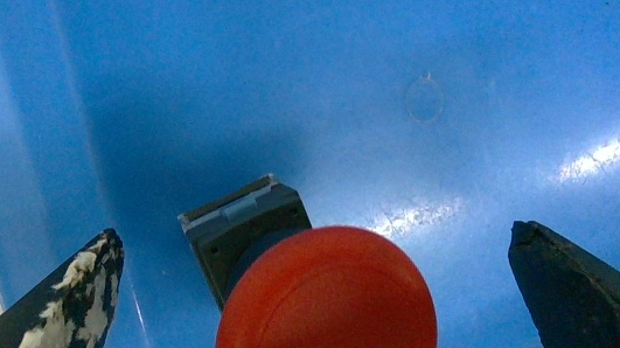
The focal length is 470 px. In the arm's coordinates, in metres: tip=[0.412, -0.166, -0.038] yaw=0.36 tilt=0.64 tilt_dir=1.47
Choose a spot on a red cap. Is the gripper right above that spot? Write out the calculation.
Red cap: pixel (326, 319)
Spot straight below the gripper: (321, 243)
Error right in the image ≈ -0.008 m
Error up in the image ≈ -0.008 m
Image right, in the arm's axes = (cos(yaw), sin(yaw)) = (cos(0.36), sin(0.36)) = (0.936, 0.352)
Image up, in the arm's axes = (-sin(yaw), cos(yaw)) = (-0.352, 0.936)
Move = error right × image right + error up × image up = -0.008 × (0.936, 0.352) + (-0.008) × (-0.352, 0.936) = (-0.005, -0.010) m
Target = tip + move = (0.412, -0.166) + (-0.005, -0.010) = (0.407, -0.176) m
Length of the move = √((-0.005)² + (-0.010)²) = 0.011 m
Lined up (within 0.02 m)? 0.011 < 0.02, so yes
